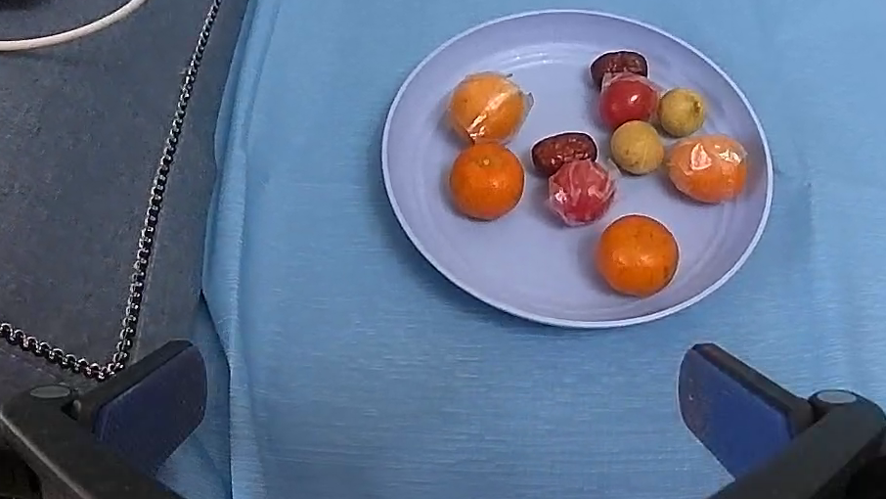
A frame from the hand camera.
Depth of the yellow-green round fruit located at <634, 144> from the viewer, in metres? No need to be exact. 0.36 metres
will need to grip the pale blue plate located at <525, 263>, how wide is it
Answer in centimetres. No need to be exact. 20 centimetres
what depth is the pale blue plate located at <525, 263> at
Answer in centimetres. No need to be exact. 34 centimetres
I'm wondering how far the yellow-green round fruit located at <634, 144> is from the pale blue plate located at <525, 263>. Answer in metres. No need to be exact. 0.08 metres
